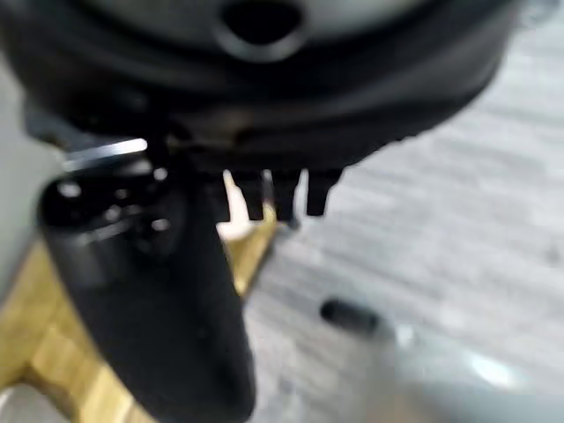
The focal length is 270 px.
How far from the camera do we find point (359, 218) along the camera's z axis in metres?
0.602

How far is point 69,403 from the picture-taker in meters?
0.390

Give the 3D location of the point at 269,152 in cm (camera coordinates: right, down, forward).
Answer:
(-0.2, -1.7, 6.5)

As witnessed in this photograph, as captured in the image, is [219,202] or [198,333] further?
[219,202]

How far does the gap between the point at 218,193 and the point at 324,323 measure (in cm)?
53.2

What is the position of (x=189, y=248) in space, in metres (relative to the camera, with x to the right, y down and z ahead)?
(-0.023, 0.007, 0.066)

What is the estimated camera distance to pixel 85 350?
0.414 metres

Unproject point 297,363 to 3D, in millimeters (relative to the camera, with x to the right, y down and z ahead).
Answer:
(40, 304, 567)

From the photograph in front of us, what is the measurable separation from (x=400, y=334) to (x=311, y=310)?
183mm

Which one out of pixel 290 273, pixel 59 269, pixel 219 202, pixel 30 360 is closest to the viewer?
pixel 59 269

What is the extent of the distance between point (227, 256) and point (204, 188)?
2.5 cm

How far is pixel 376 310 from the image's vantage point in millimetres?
542

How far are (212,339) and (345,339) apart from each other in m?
0.537

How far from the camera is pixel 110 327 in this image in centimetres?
6.4

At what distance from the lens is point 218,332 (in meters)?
0.081

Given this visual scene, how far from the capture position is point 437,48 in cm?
4.7

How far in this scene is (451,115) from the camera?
6.2 cm

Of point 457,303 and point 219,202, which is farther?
point 457,303

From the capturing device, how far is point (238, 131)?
0.187 feet

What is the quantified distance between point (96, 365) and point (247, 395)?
432 millimetres

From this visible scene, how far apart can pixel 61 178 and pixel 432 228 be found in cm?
61.9

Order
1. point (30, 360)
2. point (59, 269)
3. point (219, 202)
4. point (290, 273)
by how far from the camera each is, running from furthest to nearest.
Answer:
point (290, 273), point (30, 360), point (219, 202), point (59, 269)

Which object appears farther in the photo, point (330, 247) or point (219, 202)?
point (330, 247)
